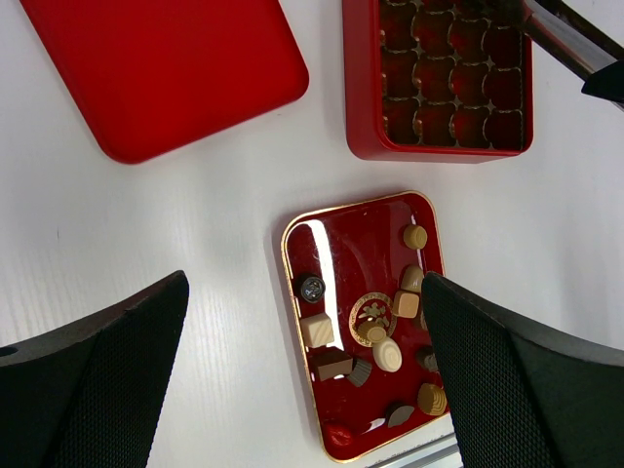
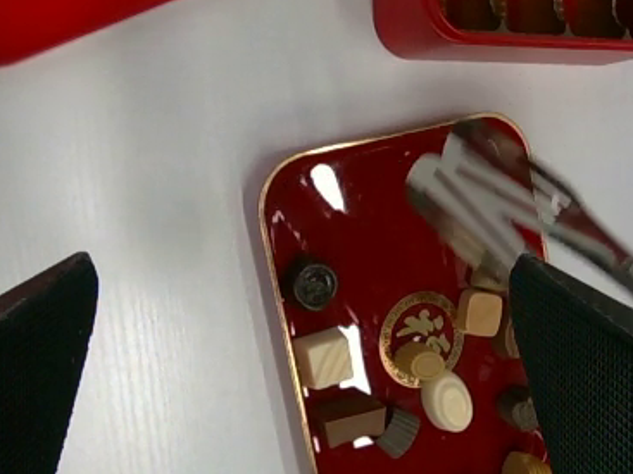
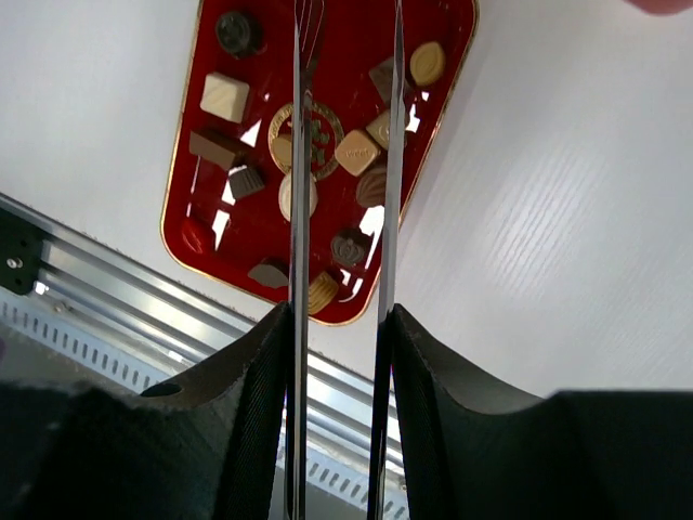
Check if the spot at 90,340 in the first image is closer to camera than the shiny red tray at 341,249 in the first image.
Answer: Yep.
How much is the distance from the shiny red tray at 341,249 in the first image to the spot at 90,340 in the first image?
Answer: 11.6 inches.
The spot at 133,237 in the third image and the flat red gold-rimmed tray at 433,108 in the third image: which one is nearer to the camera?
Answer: The flat red gold-rimmed tray at 433,108 in the third image.
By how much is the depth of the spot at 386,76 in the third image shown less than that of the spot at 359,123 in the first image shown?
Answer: 3.5 inches.
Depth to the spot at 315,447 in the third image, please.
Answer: 14.9 inches.
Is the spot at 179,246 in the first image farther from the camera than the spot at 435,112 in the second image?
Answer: Nope.
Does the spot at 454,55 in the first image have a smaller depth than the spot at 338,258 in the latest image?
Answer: Nope.
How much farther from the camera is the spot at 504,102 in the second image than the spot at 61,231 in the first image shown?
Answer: 4.7 inches.
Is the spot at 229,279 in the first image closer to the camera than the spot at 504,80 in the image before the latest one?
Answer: Yep.
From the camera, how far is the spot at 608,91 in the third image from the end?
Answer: 10.6 inches.
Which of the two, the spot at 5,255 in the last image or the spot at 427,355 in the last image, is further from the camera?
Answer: The spot at 5,255 in the last image.
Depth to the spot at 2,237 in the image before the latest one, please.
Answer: 12.0 inches.
